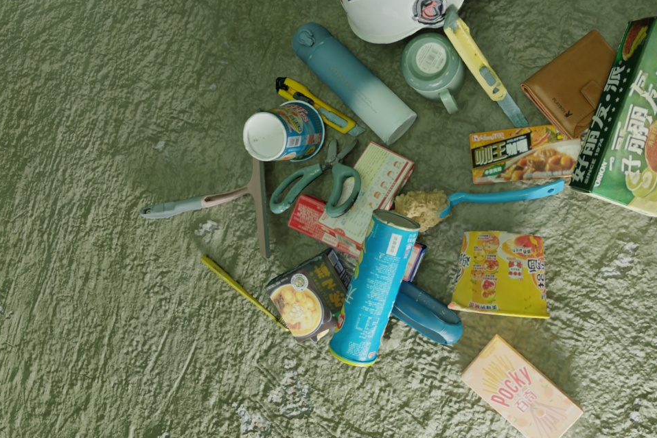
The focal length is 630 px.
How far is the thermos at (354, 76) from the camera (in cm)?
94.8
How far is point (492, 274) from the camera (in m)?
0.811
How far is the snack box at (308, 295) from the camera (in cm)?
95.6
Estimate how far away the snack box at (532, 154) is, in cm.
90.4
